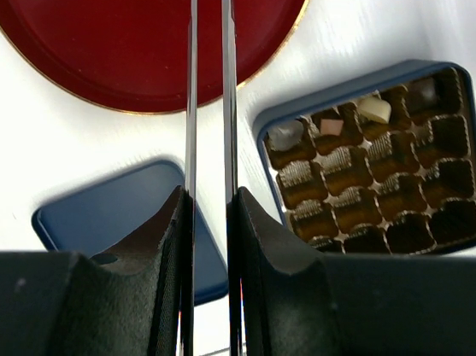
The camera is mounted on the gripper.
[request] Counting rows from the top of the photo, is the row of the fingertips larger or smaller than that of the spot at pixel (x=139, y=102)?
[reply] larger
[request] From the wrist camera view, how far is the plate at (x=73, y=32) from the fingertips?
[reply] about 25.6 cm
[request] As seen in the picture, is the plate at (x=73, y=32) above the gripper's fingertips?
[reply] yes
